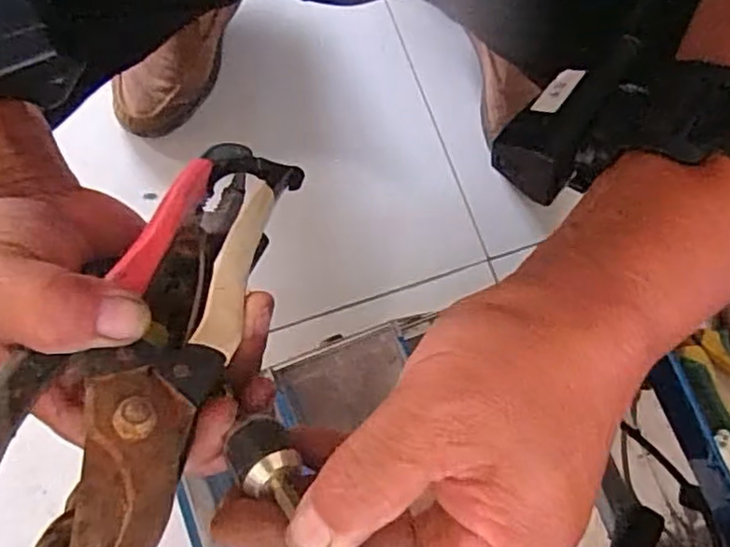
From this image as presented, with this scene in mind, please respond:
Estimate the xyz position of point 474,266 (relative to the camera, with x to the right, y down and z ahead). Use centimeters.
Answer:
(10.7, -0.7, 64.4)

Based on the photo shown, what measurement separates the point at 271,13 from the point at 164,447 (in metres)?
0.63

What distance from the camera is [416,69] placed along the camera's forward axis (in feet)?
2.28

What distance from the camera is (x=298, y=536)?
195mm

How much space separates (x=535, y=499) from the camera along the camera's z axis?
179 mm

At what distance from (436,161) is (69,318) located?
1.676 ft

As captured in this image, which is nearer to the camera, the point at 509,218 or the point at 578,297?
the point at 578,297

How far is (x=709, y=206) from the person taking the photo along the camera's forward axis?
199 mm

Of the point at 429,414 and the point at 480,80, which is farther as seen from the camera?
the point at 480,80

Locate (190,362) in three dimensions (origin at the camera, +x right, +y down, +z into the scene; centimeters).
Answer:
(-5.8, 3.0, 22.5)

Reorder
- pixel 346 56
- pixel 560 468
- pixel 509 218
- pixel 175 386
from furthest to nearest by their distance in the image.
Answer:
pixel 346 56 → pixel 509 218 → pixel 175 386 → pixel 560 468

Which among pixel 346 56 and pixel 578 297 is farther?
pixel 346 56

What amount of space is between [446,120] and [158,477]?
0.55 metres

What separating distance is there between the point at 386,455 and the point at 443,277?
47.5 cm

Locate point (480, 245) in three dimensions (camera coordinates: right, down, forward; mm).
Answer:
(113, -28, 647)

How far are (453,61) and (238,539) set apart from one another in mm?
579

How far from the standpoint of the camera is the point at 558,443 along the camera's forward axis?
179mm

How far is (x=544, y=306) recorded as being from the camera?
0.640ft

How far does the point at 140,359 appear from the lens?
22.0cm

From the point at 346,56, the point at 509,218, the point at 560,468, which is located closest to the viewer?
the point at 560,468

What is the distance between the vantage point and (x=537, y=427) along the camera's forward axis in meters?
0.18

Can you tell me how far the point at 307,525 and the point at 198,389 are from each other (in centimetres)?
5.9

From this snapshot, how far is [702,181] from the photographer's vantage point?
202mm
